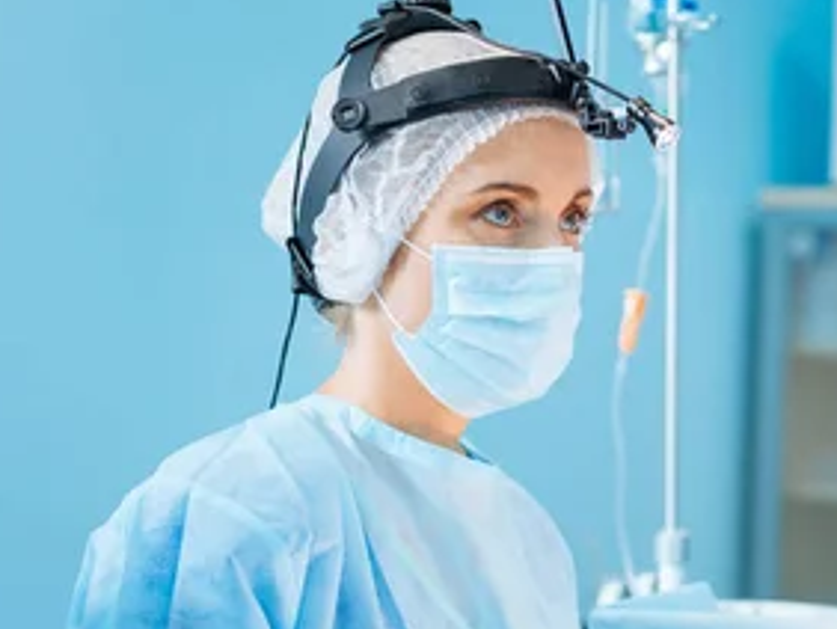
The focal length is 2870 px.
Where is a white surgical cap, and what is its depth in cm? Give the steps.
Position in the image: (390, 167)
Edge pixels: (313, 262), (494, 45)
Apparent size = sqrt((494 - 313)**2 + (262 - 45)**2) = 283 px
Physical size ~ 22.7 cm
Distance = focal length * physical size / apparent size = 2870 * 22.7 / 283 = 230.2 cm
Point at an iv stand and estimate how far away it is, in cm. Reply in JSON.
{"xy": [672, 69], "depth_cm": 316.2}
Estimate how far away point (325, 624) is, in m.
2.179
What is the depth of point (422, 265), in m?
2.332
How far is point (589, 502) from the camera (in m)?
4.517
